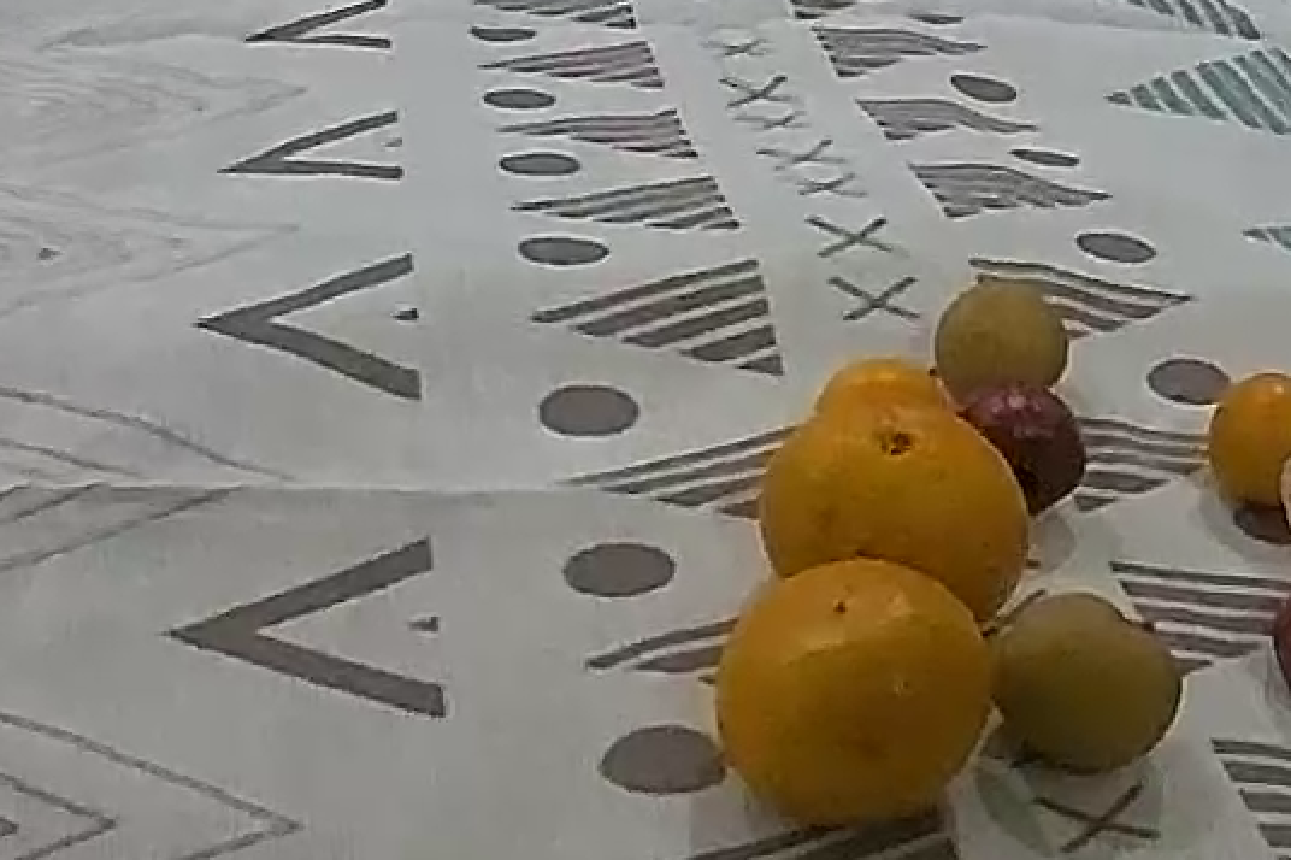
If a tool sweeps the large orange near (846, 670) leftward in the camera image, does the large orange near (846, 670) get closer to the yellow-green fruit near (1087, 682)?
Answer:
no
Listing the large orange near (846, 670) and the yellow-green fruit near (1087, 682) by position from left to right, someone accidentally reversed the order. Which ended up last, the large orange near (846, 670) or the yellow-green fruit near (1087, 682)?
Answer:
the large orange
